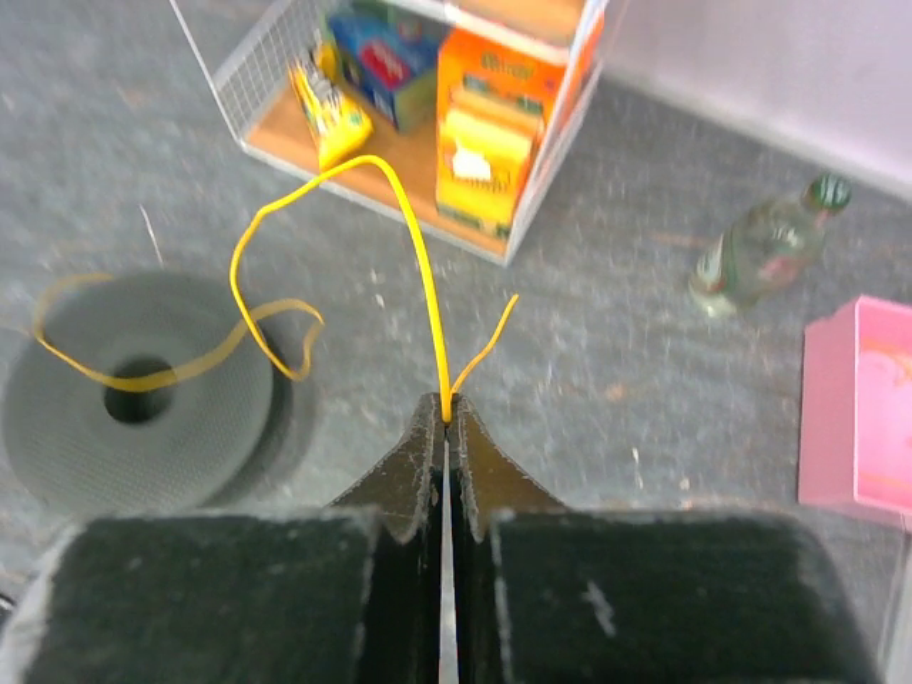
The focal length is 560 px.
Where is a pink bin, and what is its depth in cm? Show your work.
Pixel: (857, 402)
Edges: (855, 299), (855, 516)
Apparent size = 516 - 299 = 217 px
Real size ~ 17.6 cm
Distance = focal length * real size / apparent size = 560 * 17.6 / 217 = 45.4 cm
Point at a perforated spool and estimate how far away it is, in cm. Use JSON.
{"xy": [96, 449], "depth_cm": 40.4}
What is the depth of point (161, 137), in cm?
56.8
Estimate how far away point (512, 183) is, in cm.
44.6
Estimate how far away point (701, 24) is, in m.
0.554
